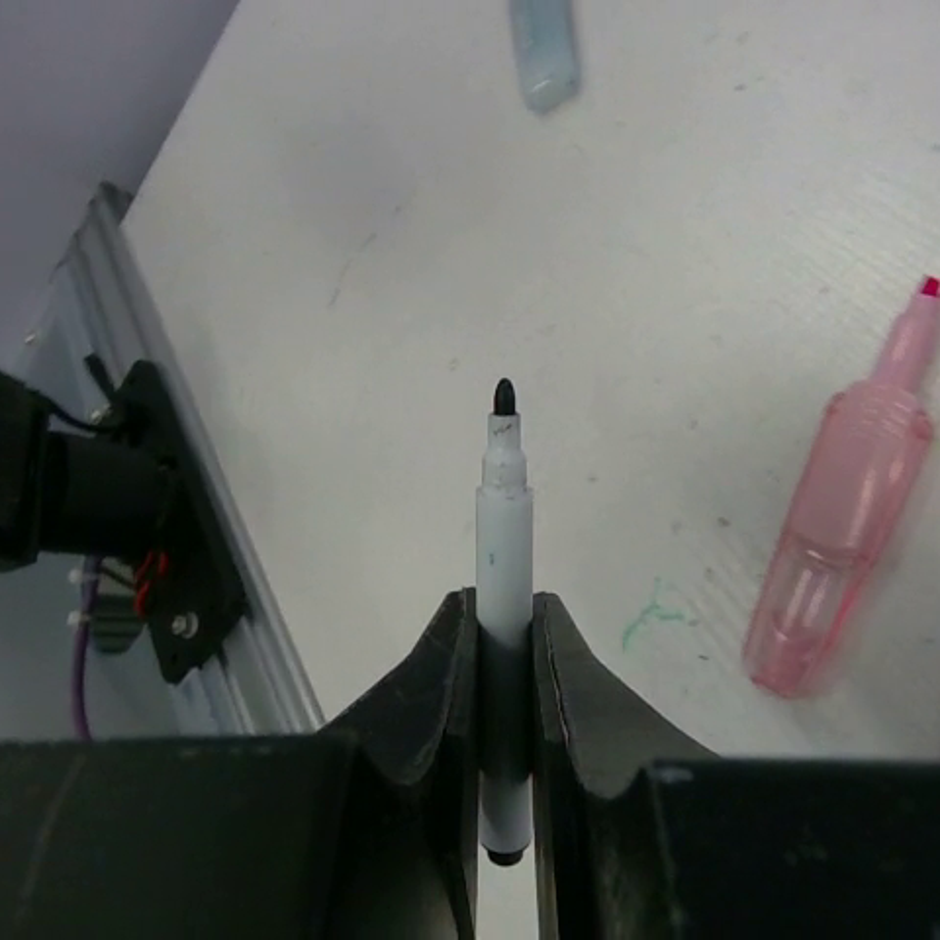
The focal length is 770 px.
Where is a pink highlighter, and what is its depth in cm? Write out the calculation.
Position in the image: (864, 461)
Edge pixels: (777, 694), (933, 279)
Span in the image = √((933 - 777)² + (694 - 279)²) = 443 px
Real span ≈ 11.7 cm
Depth = focal length × real span / span in the image = 770 × 11.7 / 443 = 20.3 cm
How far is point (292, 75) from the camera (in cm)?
43.5
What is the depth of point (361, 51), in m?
0.395
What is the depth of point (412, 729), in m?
0.082
